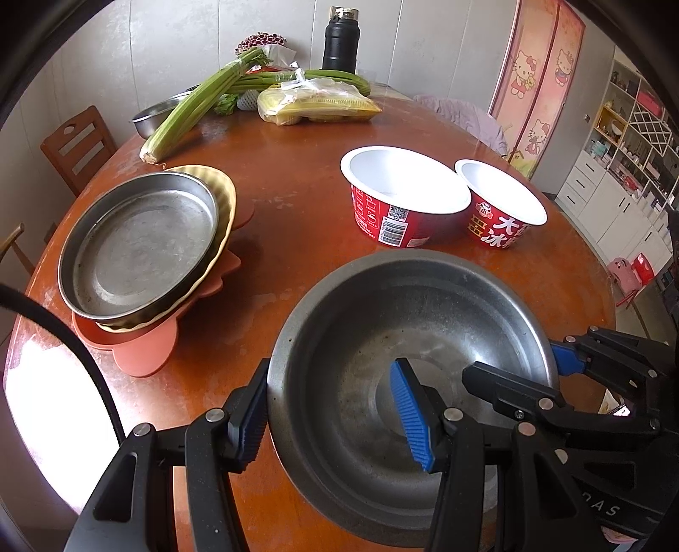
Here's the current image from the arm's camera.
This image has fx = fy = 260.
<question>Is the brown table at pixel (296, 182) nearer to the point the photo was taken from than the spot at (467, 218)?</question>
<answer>no</answer>
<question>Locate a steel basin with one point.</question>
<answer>(156, 114)</answer>
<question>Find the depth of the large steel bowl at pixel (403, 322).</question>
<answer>15.2 cm</answer>
